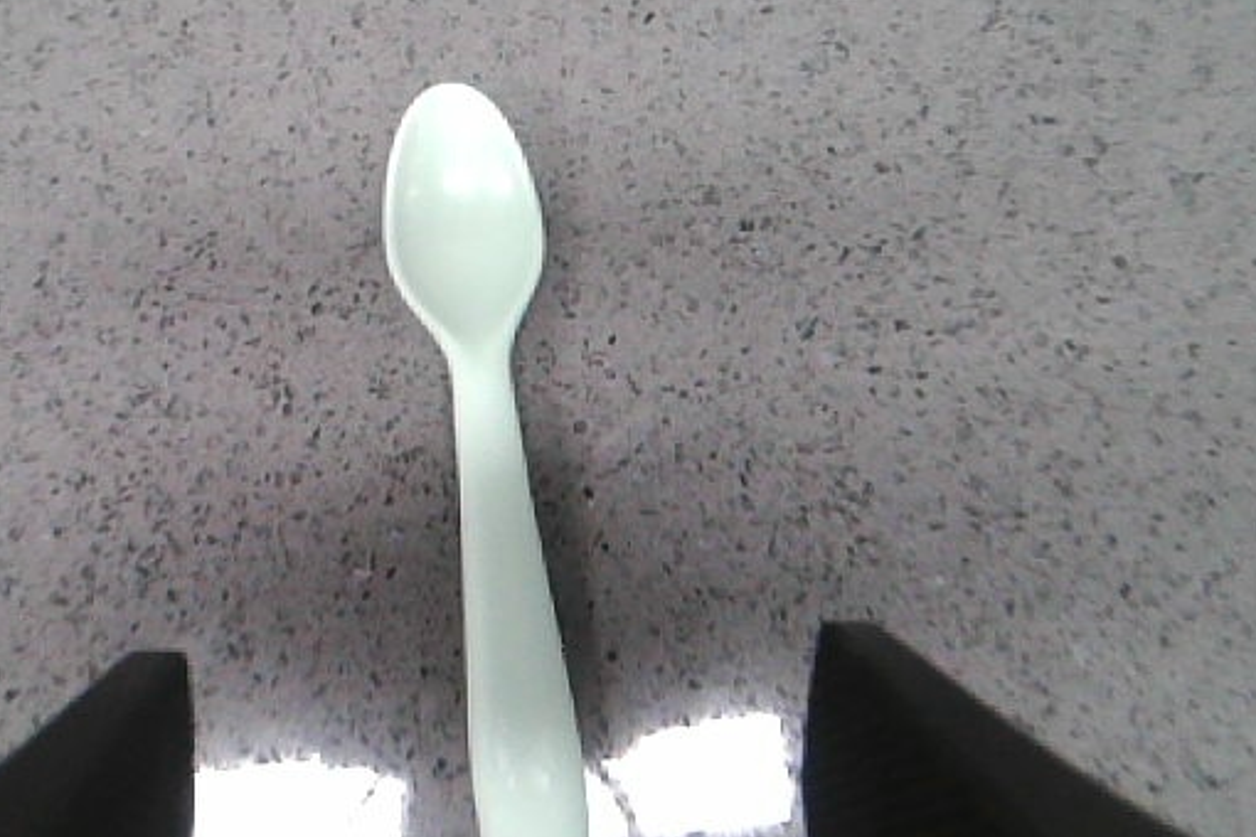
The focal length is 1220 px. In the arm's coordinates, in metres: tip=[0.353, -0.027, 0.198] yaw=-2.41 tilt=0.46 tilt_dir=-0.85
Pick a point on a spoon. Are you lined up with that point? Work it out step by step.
Spoon: at (486, 466)
Where the gripper would land: (474, 616)
Error right in the image ≈ 0.002 m
Error up in the image ≈ 0.029 m
Image right, in the arm's axes = (cos(yaw), sin(yaw)) = (cos(-2.41), sin(-2.41)) = (-0.744, -0.668)
Image up, in the arm's axes = (-sin(yaw), cos(yaw)) = (0.668, -0.744)
Move = error right × image right + error up × image up = 0.002 × (-0.744, -0.668) + 0.029 × (0.668, -0.744) = (0.018, -0.023) m
Goal = tip + move = (0.353, -0.027) + (0.018, -0.023) = (0.371, -0.050) m
Distance to move = √(0.018² + (-0.023)²) = 0.029 m
Lined up (within 0.02 m)? 0.029 ≥ 0.02, so no
